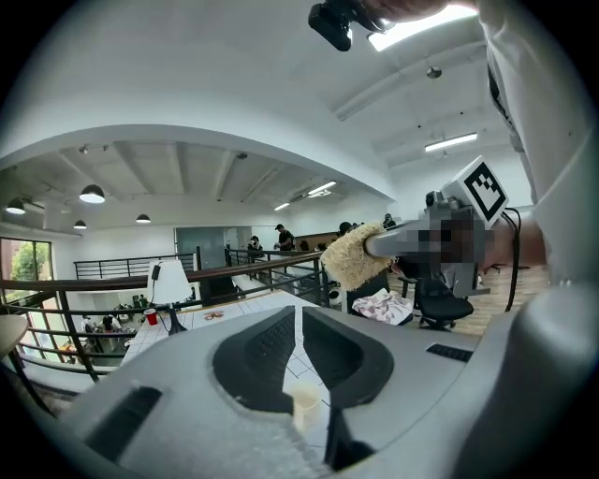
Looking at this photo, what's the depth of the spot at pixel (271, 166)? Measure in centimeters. 379.7 centimeters
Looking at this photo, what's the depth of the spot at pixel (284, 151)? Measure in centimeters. 132.4 centimeters
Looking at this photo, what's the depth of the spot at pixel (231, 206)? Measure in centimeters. 558.2 centimeters
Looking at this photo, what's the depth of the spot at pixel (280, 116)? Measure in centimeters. 129.8 centimeters
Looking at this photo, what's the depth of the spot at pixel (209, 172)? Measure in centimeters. 364.8 centimeters
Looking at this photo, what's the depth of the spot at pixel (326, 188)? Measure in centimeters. 437.9 centimeters
